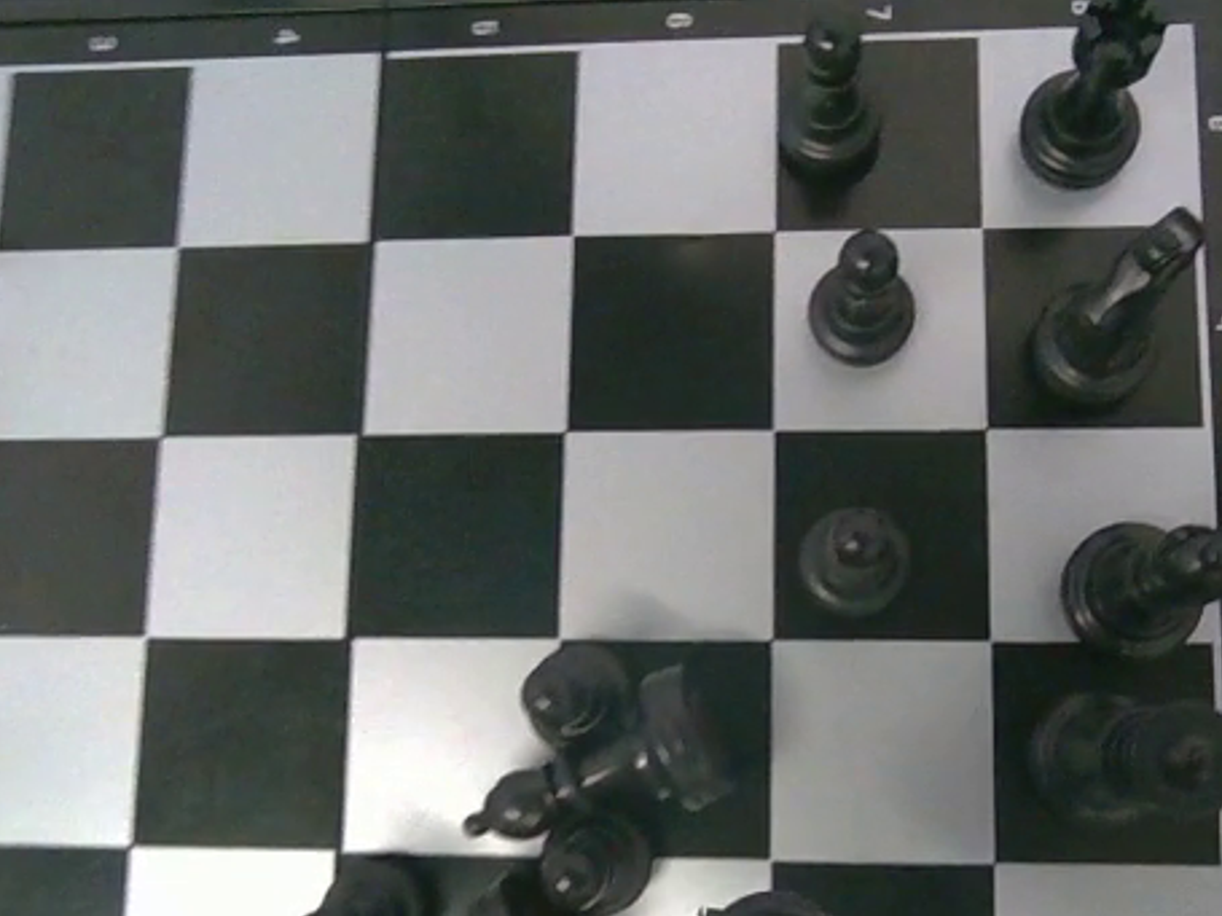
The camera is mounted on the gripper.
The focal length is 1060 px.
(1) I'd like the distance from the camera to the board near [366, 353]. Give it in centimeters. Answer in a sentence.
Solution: The board near [366, 353] appears at a camera distance of 16.3 cm.
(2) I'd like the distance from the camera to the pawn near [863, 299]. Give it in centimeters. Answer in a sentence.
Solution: The pawn near [863, 299] appears at a camera distance of 14.3 cm.
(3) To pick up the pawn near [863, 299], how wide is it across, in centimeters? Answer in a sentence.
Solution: For the pawn near [863, 299], the width is 1.5 cm.
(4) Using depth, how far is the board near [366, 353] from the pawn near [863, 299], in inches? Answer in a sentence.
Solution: The Euclidean distance from the board near [366, 353] to the pawn near [863, 299] measures 3.1 in.
